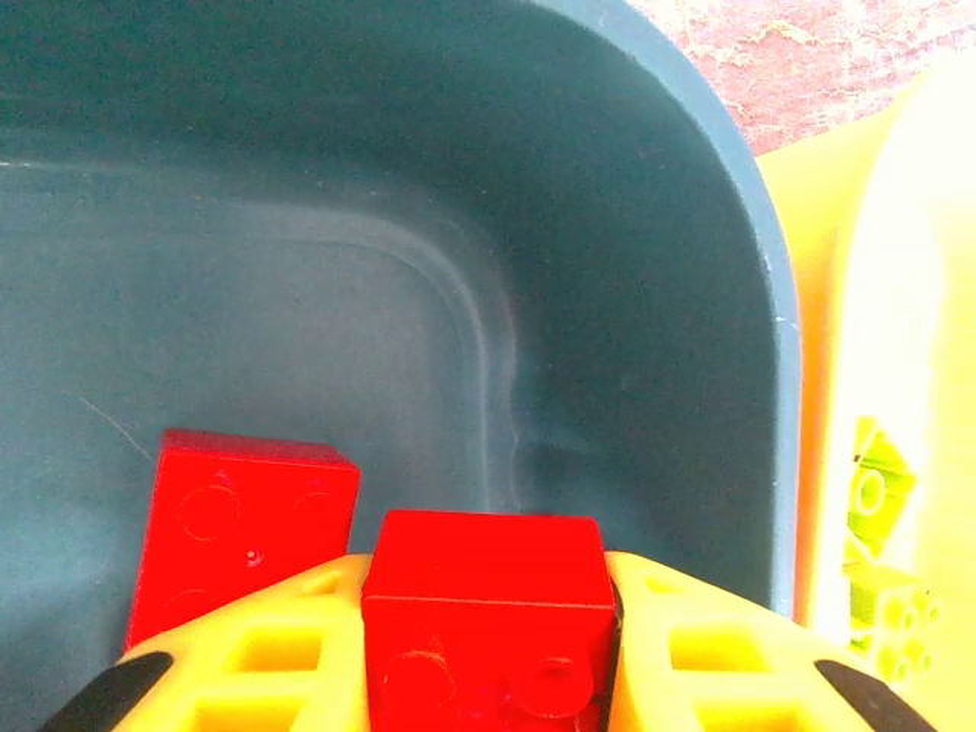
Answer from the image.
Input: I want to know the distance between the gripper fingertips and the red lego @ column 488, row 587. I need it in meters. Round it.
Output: 0.02 m.
